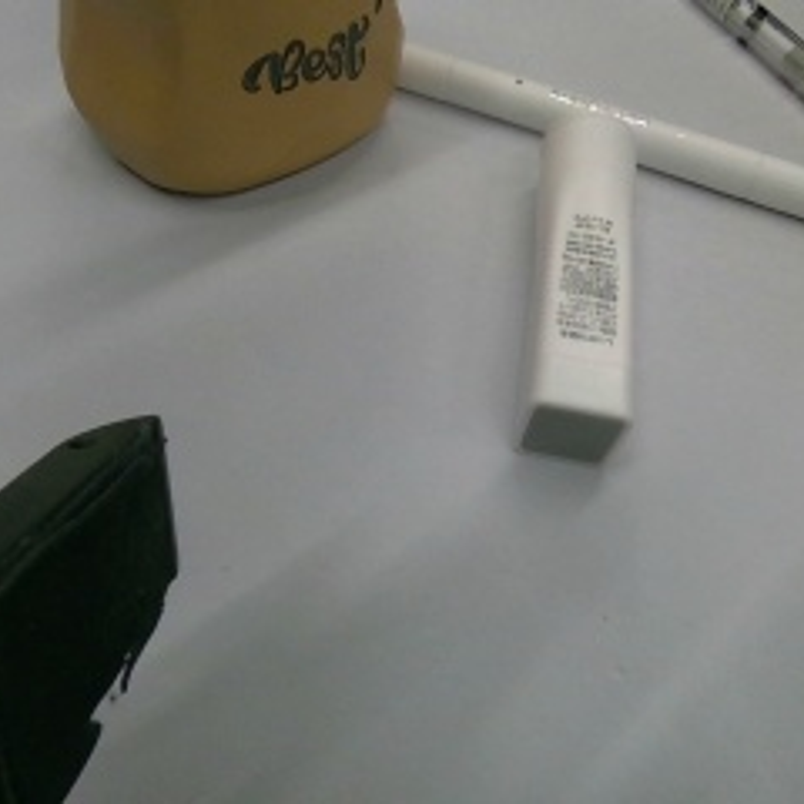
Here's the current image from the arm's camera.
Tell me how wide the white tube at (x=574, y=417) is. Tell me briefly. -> In reality, the white tube at (x=574, y=417) is 2.0 centimeters wide.
